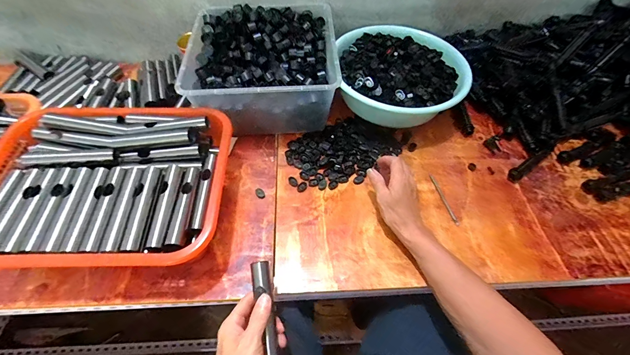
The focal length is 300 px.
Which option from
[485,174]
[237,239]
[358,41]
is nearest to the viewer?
[237,239]

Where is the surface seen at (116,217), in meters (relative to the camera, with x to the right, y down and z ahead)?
(-0.288, 0.058, 0.441)

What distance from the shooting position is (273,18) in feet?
2.177

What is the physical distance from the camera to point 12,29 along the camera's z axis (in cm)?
73.2

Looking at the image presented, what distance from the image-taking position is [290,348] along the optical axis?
0.500 m

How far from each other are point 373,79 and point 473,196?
0.975ft

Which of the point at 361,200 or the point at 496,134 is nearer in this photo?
the point at 361,200

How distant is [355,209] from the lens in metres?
0.565

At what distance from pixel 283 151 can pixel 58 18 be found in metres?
0.609

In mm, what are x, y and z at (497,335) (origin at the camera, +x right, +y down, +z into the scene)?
(238, 206, 397)

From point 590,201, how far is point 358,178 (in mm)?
437

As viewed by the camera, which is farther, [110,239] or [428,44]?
[428,44]

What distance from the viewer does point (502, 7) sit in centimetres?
86.0

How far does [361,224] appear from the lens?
546 mm

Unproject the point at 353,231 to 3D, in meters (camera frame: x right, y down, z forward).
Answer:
(0.067, 0.095, 0.538)

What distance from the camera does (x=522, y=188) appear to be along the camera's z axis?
0.584 metres

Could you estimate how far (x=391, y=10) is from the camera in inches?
27.76

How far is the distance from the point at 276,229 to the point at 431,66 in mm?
459

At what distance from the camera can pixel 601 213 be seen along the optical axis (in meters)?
0.559

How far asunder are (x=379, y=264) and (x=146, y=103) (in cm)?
52.9

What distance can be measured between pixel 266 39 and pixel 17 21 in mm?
580

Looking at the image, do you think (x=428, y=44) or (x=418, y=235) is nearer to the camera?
(x=418, y=235)

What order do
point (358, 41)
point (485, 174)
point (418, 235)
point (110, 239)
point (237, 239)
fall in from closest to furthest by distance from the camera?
point (110, 239)
point (418, 235)
point (237, 239)
point (485, 174)
point (358, 41)
